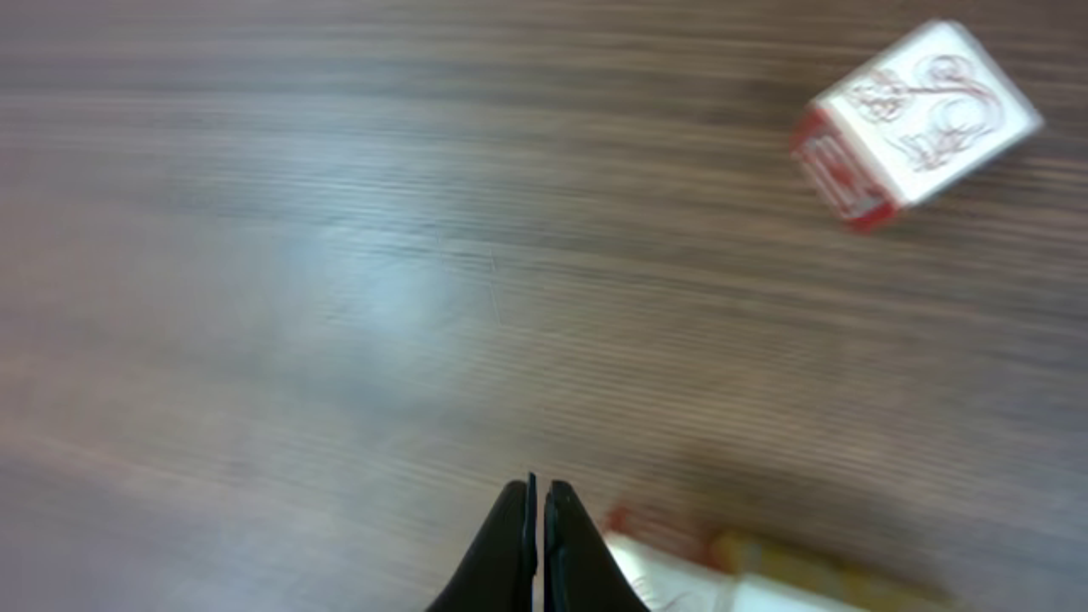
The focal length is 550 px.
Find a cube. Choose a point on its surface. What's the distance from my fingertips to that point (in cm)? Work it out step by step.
Where the fingertips would meet: pixel (537, 506), depth ~ 9.5 cm
Cube: pixel (915, 119), depth ~ 11.7 cm
Forward = object depth - fingertip depth = 11.7 - 9.5 = 2.2 cm
Right of the fingertips ~ 8.1 cm
Down from the fingertips ~ -7.4 cm
Total distance = sqrt(forward**2 + right**2 + down**2) = sqrt(2.2**2 + 8.1**2 + (-7.4)**2) = 11.2 cm
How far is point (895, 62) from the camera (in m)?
0.119
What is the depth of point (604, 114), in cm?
16.3
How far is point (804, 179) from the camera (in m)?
0.150
